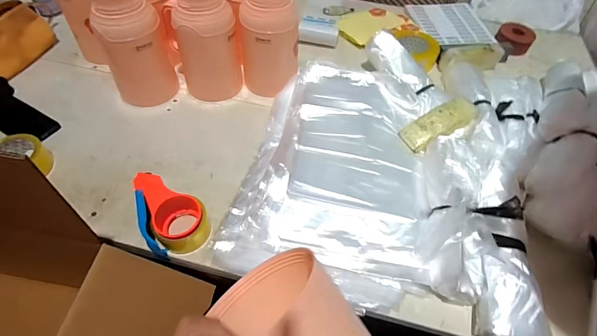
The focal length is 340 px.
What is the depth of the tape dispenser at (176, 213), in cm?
59.9
